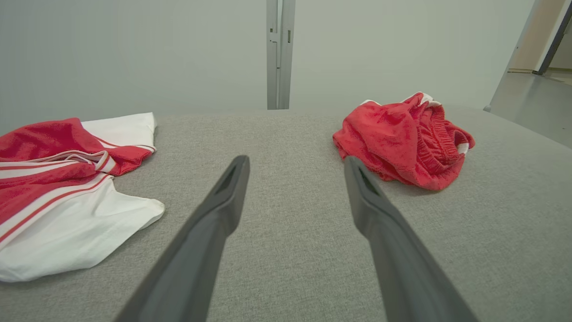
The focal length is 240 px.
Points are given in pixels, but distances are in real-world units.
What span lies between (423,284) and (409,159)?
0.246m

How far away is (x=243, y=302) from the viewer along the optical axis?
7.50 inches

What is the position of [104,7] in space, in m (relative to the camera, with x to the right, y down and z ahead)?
(-0.471, -0.399, 0.585)

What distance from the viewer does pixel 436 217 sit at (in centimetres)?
26.5

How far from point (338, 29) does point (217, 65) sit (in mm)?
394

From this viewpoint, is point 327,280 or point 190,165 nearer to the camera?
point 327,280

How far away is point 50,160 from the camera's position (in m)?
0.267

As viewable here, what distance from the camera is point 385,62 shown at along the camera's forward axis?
2.694 feet

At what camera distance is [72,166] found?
0.254 m

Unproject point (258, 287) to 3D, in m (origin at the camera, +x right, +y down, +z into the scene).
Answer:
(-0.022, 0.104, 0.199)

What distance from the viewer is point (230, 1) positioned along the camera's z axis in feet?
2.094

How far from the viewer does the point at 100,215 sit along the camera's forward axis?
0.754 feet

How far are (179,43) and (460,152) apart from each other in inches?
28.69

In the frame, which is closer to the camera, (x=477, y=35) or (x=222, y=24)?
(x=222, y=24)

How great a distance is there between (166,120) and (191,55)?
35.0 centimetres

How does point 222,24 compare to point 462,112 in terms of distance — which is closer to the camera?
point 462,112

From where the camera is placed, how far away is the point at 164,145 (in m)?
0.356
